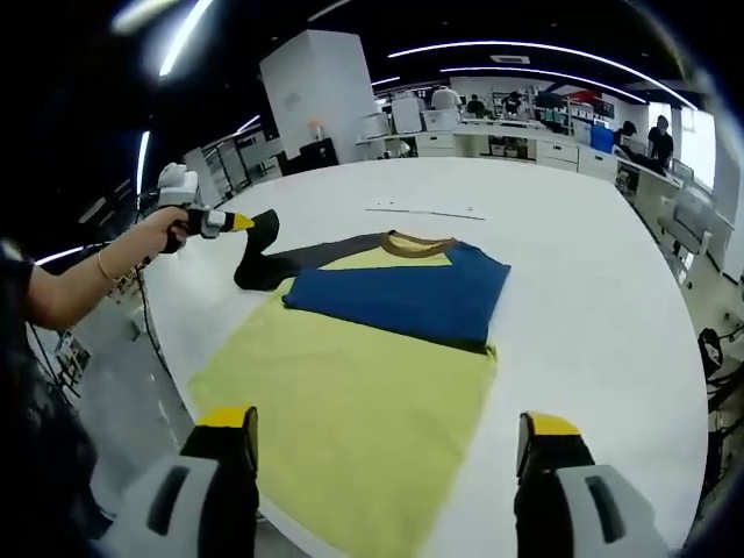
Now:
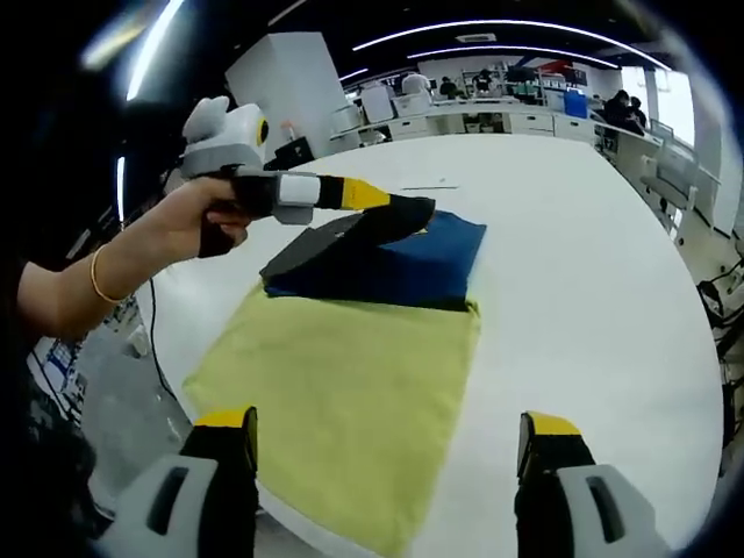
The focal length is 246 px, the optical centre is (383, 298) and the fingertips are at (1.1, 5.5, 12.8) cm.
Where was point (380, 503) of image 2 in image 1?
[381, 526]
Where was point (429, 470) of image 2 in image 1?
[432, 502]
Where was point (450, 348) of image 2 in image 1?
[465, 388]
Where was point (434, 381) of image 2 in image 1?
[445, 418]
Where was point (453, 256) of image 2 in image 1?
[477, 296]
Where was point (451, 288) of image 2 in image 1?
[472, 330]
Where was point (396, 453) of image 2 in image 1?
[402, 484]
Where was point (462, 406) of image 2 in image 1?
[470, 447]
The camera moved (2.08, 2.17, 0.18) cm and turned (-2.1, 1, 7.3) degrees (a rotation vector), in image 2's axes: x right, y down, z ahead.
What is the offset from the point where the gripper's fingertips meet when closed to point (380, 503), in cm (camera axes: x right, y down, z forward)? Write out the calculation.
Match in image 1: (381, 526)
Lens distortion: too large to triangulate
Depth ≈ 13.6 cm
Right of the camera ≈ -0.2 cm
Down from the camera ≈ 15.3 cm
From the fingertips = (right, down, depth) − fingertips = (-0.2, 15.3, 13.6) − (1.1, 5.5, 12.8) = (-1.3, 9.8, 0.8) cm
Between the fingers? no
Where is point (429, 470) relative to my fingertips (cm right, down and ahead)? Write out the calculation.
Match in image 1: (432, 502)
Lens distortion: too large to triangulate
Depth ≈ 14.7 cm
Right of the camera ≈ 3.4 cm
Down from the camera ≈ 12.7 cm
From the fingertips = (right, down, depth) − fingertips = (3.4, 12.7, 14.7) − (1.1, 5.5, 12.8) = (2.3, 7.2, 1.9) cm
Between the fingers? no
